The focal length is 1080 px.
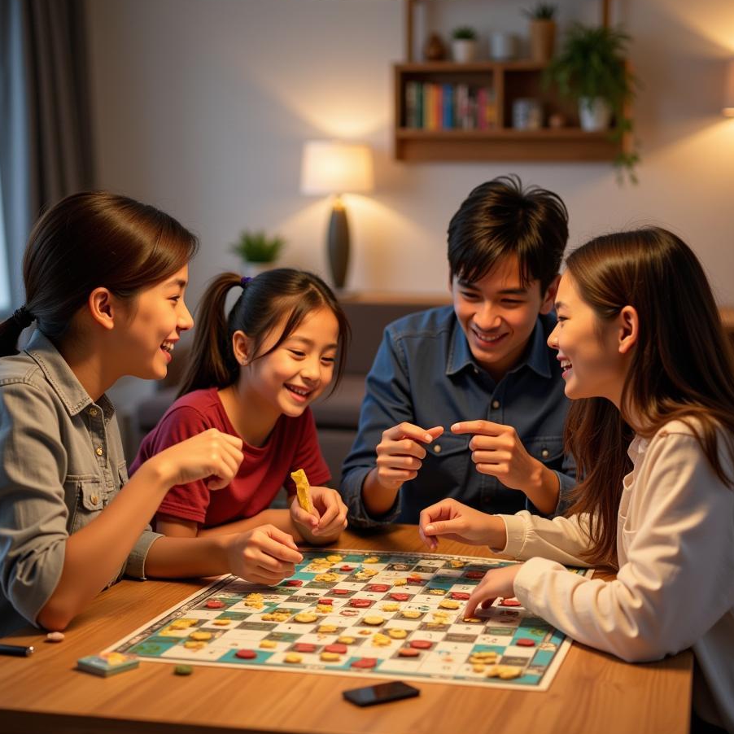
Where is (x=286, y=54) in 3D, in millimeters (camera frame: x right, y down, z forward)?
(-401, -1564, 5431)

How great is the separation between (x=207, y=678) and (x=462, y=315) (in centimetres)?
111

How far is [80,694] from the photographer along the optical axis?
3.82ft

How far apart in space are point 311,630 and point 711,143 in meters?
4.25

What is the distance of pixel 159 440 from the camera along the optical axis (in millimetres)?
1933

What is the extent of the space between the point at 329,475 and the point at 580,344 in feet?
2.41

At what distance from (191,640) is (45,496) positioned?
0.28m

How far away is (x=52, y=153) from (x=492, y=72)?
6.77ft

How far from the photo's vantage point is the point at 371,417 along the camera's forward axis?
2.25 m

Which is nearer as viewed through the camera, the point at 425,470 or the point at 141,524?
the point at 141,524

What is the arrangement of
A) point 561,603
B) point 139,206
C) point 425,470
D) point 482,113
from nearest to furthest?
point 561,603 < point 139,206 < point 425,470 < point 482,113

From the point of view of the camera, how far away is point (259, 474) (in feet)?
6.63

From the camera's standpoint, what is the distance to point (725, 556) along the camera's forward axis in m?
1.32

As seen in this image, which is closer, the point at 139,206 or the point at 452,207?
the point at 139,206

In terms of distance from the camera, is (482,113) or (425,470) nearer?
(425,470)

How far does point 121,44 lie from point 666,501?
4.95 m

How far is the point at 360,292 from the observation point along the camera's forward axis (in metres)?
5.40

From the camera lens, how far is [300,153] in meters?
5.50

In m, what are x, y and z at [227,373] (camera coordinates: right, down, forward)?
(-0.26, 0.01, 2.05)

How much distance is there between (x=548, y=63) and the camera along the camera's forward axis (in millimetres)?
4857

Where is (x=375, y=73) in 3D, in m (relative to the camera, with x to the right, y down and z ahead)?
(0.04, -1.44, 5.33)

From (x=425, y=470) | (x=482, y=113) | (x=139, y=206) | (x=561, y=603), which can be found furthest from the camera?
(x=482, y=113)

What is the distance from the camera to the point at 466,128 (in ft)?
16.5
